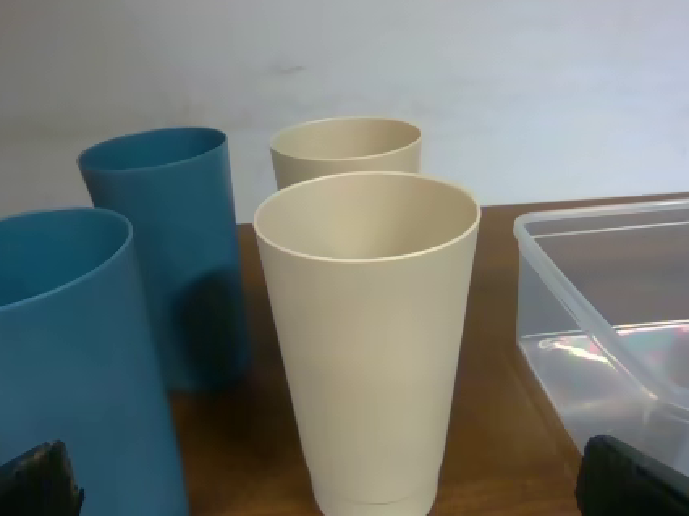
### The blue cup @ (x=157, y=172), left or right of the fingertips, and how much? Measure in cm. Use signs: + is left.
9.4

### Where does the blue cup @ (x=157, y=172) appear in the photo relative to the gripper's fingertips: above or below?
above

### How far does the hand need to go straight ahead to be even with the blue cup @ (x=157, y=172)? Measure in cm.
20.8

